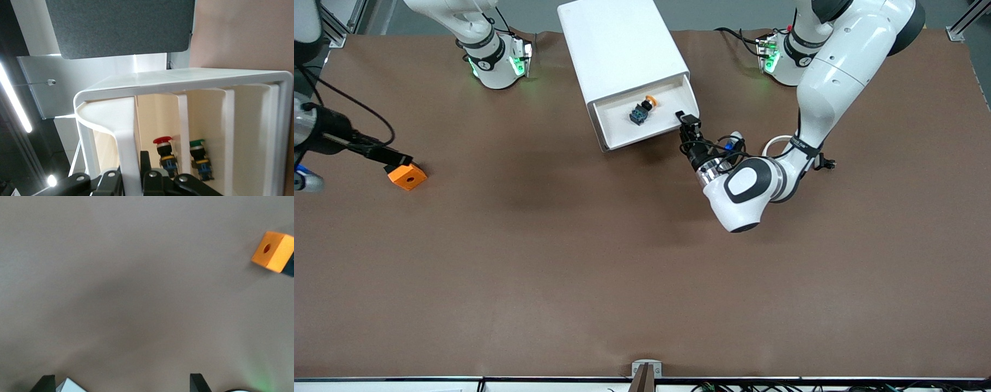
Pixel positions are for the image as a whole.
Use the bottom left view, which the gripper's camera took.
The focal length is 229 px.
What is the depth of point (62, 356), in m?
0.638
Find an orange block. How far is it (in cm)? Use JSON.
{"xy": [275, 251], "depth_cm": 45.4}
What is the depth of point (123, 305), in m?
0.580
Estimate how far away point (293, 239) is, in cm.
44.1
